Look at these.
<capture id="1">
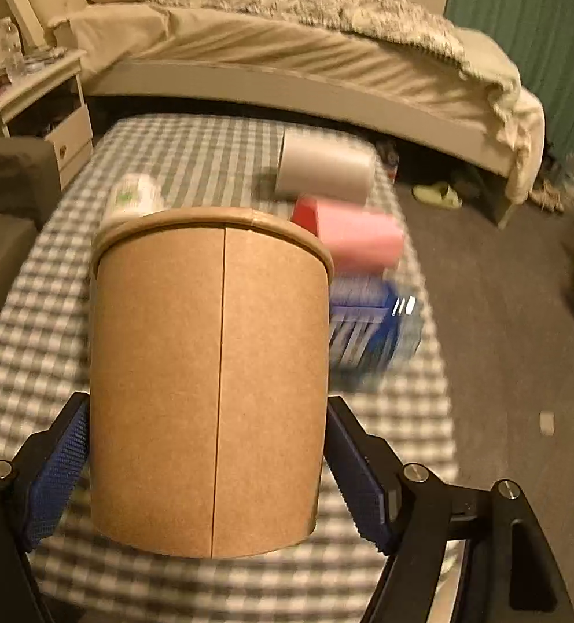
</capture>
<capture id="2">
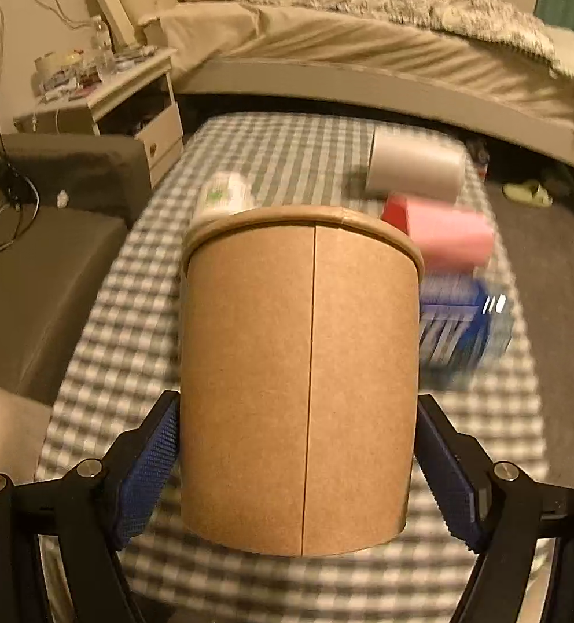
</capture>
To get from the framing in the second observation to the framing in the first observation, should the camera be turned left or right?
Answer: right
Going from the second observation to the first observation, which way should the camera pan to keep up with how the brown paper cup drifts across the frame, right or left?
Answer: left
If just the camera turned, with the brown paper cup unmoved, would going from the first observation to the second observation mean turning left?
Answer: yes
